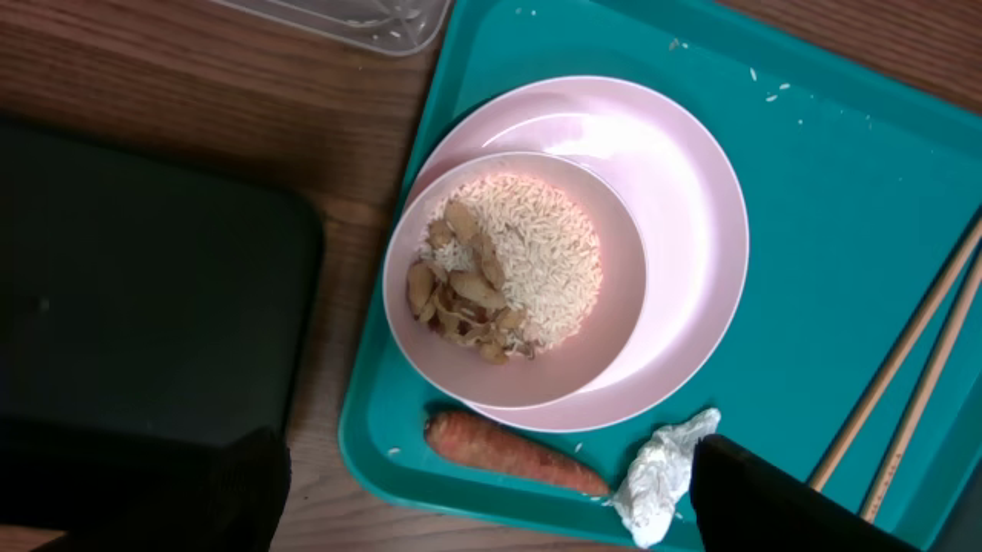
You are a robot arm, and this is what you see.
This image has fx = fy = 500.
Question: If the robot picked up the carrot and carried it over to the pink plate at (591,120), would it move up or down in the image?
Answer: up

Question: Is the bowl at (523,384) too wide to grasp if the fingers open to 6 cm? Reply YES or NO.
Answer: YES

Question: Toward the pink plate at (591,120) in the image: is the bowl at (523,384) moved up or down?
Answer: up

